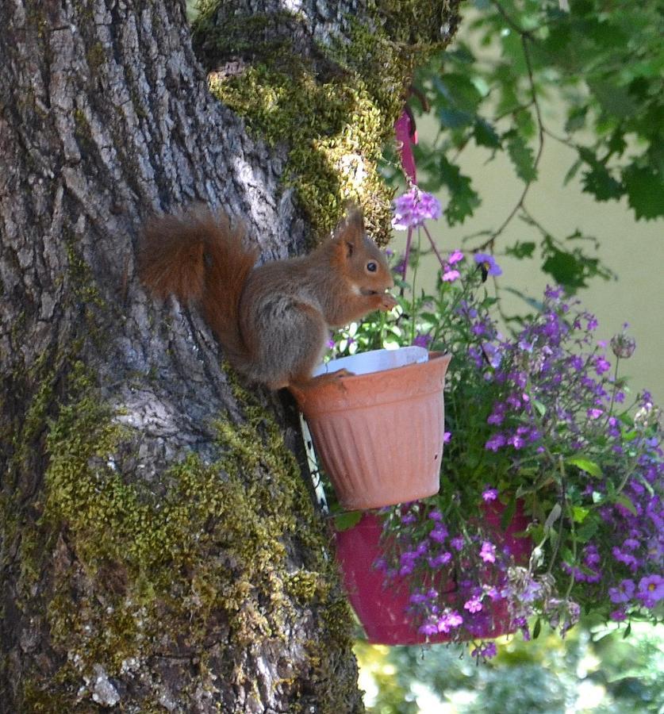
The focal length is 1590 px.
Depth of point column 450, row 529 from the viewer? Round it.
1.4 m
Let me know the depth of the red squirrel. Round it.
1.3 m
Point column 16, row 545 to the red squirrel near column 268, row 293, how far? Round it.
0.3 m
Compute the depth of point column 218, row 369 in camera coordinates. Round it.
1.2 m
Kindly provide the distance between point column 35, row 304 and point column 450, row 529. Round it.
0.4 m
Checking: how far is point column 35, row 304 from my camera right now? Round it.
1.2 m
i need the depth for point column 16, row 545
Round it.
1.2 m
